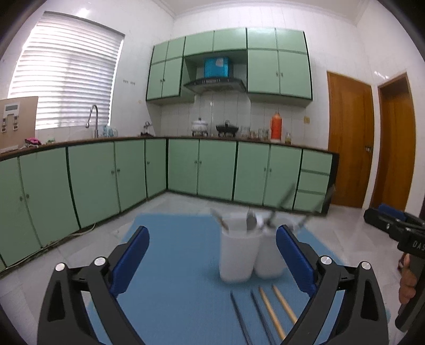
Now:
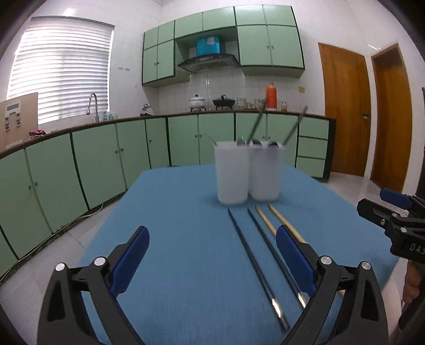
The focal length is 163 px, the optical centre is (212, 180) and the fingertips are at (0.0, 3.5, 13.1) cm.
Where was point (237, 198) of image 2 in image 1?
[241, 274]
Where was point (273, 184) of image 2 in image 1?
[278, 260]
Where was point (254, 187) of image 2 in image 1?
[259, 261]
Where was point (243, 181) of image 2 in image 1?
[249, 260]
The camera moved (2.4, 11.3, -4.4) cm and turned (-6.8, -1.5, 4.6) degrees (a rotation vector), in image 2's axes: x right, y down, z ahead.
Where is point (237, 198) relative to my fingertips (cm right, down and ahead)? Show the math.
In image 1: (241, 274)
Lens distortion: too large to triangulate
Depth ~ 33.9 cm
Right of the camera = (x - centre x) * depth / focal length = (237 - 212) * 33.9 / 163 = 5.2 cm
Down from the camera = (y - centre y) * depth / focal length = (198 - 180) * 33.9 / 163 = 3.7 cm
From the fingertips = (right, down, depth) - fingertips = (5.2, 3.7, 33.9) - (0.0, 3.5, 13.1) = (5.2, 0.2, 20.8) cm
Between the fingers? no
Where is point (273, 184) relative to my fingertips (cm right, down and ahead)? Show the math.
In image 1: (278, 260)
Lens distortion: too large to triangulate
Depth ~ 33.3 cm
Right of the camera ~ 12.9 cm
Down from the camera ~ 0.8 cm
From the fingertips = (right, down, depth) - fingertips = (12.9, 0.8, 33.3) - (0.0, 3.5, 13.1) = (12.9, -2.7, 20.2) cm
Between the fingers? no
